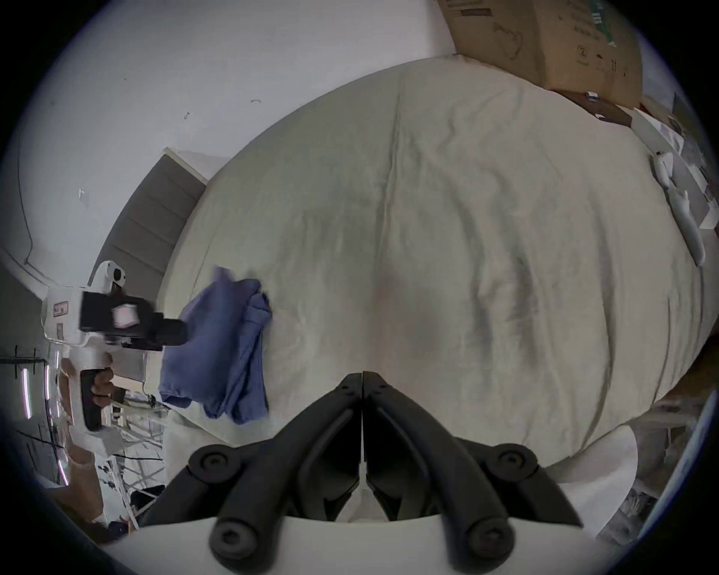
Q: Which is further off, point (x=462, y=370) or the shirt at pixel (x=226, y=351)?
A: the shirt at pixel (x=226, y=351)
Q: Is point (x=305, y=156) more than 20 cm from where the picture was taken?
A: yes
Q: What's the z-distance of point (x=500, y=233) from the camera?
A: It's roughly 16.9 cm from the lens.
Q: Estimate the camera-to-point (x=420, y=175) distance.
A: It's about 23.6 cm away.
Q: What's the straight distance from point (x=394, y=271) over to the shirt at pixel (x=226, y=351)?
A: I get 22.6 cm.
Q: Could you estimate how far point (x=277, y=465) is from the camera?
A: 4.1 cm or so.
